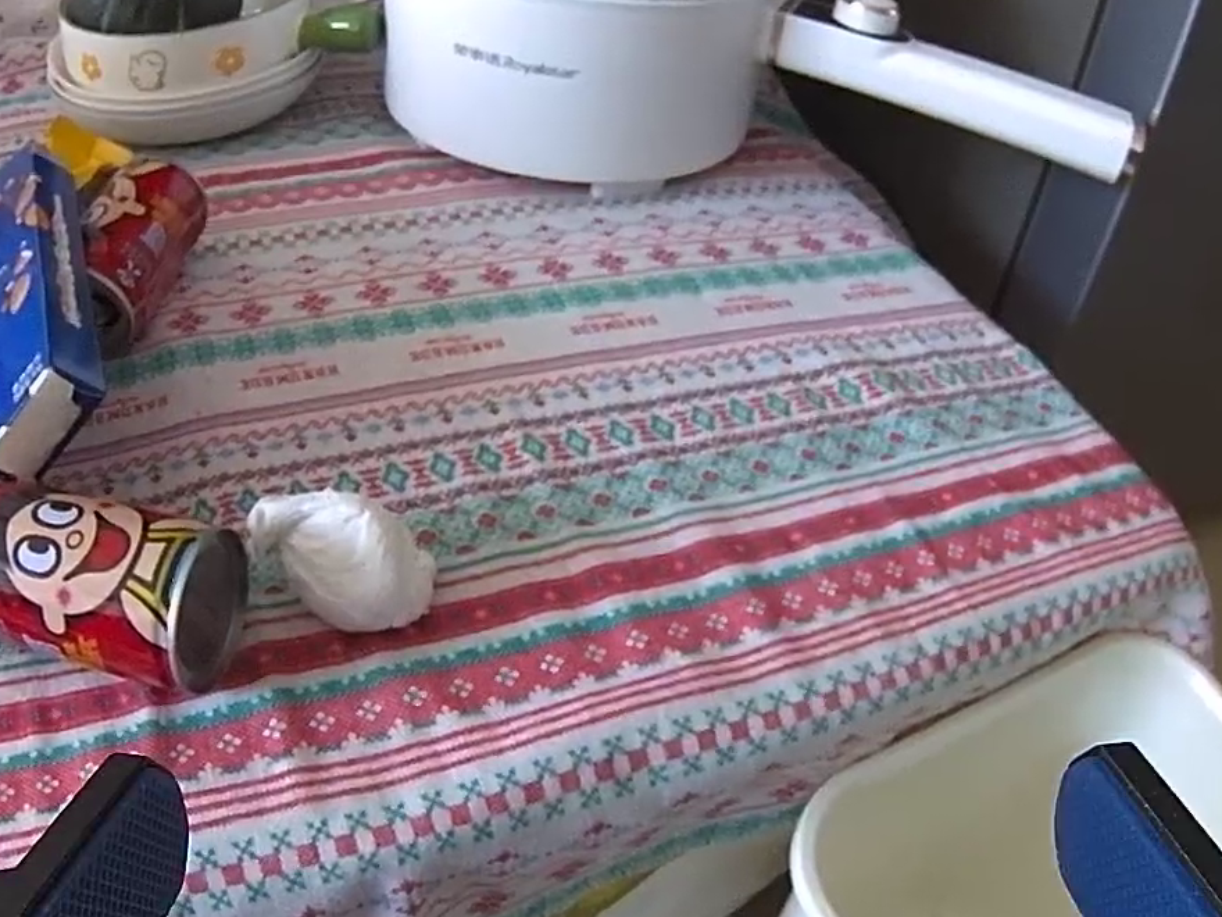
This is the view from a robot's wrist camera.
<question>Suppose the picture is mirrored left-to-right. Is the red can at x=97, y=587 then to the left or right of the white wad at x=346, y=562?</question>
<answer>right</answer>
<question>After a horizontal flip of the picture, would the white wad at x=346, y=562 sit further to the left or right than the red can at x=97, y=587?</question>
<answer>left</answer>
